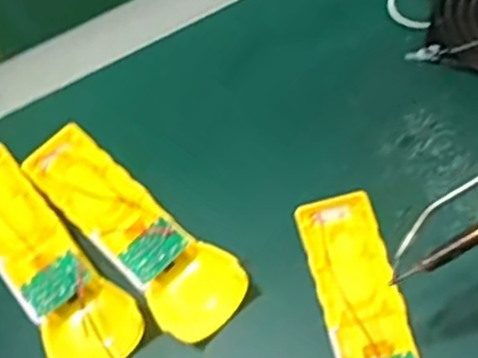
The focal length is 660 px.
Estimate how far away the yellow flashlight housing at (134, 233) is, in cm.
39.3
